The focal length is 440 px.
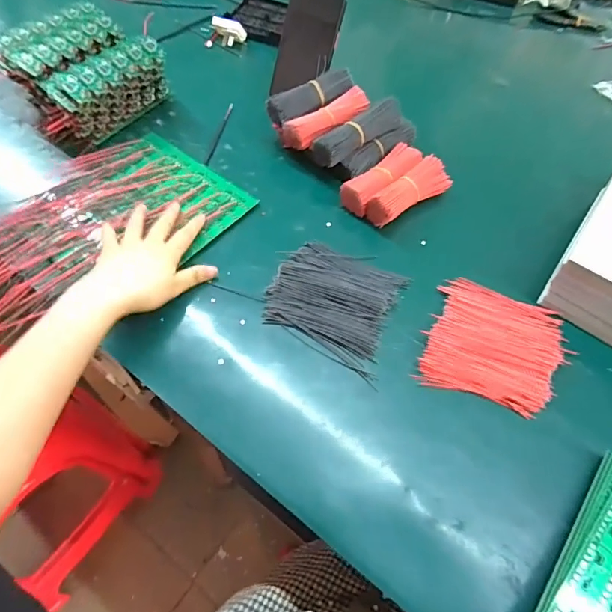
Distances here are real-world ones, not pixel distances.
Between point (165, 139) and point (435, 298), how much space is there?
0.403 meters

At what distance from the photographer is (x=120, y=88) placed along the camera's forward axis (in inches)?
22.31

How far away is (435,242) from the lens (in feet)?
1.719

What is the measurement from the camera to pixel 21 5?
0.755 meters

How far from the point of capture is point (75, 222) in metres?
0.498

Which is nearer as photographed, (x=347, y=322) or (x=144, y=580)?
(x=347, y=322)

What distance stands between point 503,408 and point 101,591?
897 mm

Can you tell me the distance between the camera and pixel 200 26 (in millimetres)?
734

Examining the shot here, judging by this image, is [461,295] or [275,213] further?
[275,213]

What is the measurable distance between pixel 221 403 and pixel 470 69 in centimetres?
86.2

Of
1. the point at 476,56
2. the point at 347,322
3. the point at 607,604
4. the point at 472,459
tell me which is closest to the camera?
the point at 607,604

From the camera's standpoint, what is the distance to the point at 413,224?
53.5 centimetres

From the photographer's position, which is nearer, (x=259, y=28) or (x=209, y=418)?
(x=209, y=418)

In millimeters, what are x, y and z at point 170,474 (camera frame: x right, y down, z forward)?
(-307, 382, 1002)

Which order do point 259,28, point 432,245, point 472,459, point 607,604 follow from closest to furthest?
point 607,604
point 472,459
point 432,245
point 259,28

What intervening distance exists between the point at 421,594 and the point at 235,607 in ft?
0.622

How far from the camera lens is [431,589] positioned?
0.335m

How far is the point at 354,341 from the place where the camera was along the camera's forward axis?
0.443 m

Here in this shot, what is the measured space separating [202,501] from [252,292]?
702 mm

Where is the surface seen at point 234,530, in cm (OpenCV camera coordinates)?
(-15.3, 48.2, 95.0)

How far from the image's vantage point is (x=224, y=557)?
926 mm

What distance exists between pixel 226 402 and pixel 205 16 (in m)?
0.682

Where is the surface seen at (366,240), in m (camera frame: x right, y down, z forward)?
(0.070, -0.076, 0.515)
